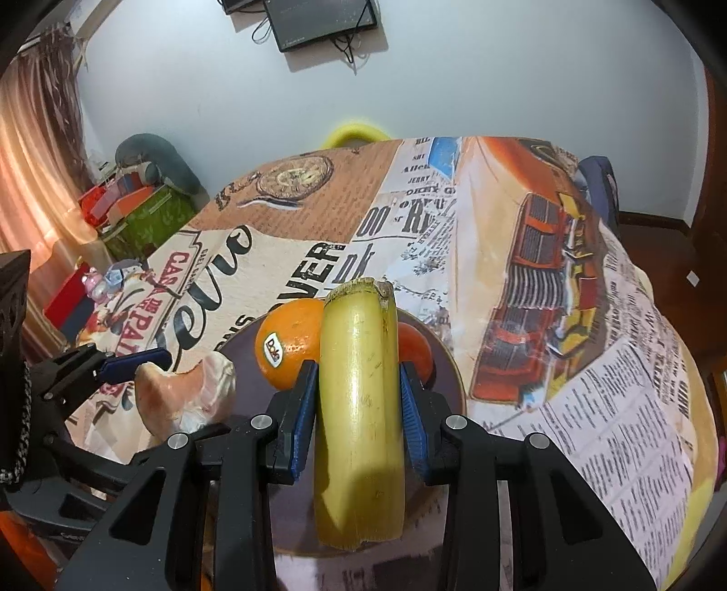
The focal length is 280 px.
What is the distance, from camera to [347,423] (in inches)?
3.56

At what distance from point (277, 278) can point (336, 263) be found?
0.218 feet

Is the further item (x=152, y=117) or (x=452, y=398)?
(x=152, y=117)

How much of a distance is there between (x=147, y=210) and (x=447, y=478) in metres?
1.56

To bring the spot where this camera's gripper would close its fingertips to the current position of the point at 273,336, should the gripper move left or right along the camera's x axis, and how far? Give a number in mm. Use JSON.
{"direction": "left", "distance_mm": 50}

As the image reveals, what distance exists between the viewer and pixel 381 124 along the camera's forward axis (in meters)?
1.00

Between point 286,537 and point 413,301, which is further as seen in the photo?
point 413,301

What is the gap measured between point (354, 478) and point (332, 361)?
44 mm

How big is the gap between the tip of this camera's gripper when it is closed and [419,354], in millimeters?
46

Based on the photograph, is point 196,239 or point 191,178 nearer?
point 196,239

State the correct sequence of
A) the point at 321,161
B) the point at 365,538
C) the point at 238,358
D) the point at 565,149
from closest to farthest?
the point at 365,538, the point at 238,358, the point at 321,161, the point at 565,149

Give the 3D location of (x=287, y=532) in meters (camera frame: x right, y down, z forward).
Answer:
(-0.037, 0.130, 0.115)

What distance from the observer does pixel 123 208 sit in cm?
96.0

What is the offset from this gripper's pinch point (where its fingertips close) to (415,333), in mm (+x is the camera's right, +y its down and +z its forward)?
(35, -18, 35)

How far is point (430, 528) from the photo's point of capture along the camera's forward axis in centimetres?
11.4

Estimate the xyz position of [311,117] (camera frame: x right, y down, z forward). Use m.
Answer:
(-0.185, -0.790, 1.013)

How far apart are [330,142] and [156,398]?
3.915 ft

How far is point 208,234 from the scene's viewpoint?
1.301 feet

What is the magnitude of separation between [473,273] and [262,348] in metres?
0.18

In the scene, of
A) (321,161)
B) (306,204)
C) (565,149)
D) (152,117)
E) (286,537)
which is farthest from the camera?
(152,117)

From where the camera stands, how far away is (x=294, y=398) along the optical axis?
90 millimetres

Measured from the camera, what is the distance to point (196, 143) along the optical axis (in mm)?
1127

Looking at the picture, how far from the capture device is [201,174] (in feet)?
4.15

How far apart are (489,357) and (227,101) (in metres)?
1.42

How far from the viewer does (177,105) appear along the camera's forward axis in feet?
3.14

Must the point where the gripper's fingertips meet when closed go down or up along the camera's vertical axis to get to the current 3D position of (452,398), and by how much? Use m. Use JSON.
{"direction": "down", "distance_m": 0.021}

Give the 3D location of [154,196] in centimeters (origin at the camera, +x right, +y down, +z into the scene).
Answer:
(-104.0, -54.7, 111.4)
